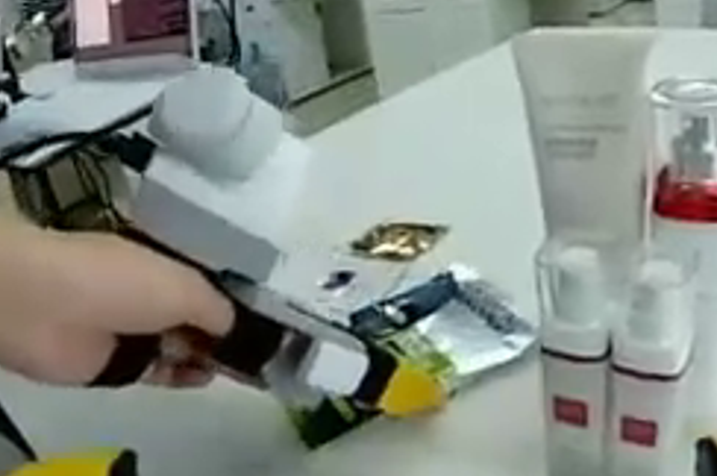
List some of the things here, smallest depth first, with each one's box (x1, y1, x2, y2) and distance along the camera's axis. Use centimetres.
white cosmetic tube: [511, 29, 655, 247], 24.2 cm
green silver foil packet: [288, 264, 535, 450], 37.3 cm
gold foil packet: [350, 220, 447, 262], 50.6 cm

